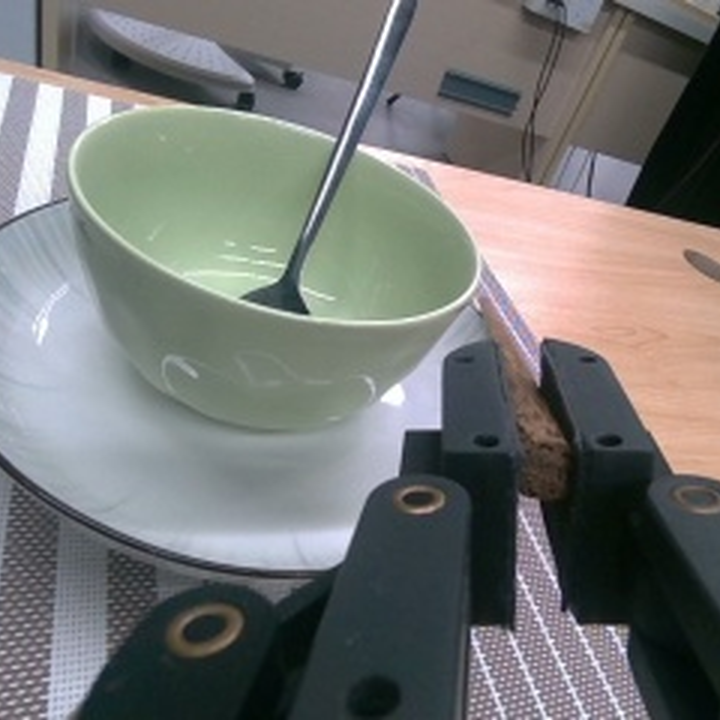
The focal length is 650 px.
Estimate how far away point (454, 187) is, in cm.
45.4
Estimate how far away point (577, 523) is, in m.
0.080
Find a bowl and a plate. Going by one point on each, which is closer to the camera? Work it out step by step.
Bowl: pixel (193, 178), depth ~ 22.2 cm
Plate: pixel (220, 499), depth ~ 18.5 cm
Depths: 18.5 < 22.2
Closer: plate
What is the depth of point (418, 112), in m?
2.294
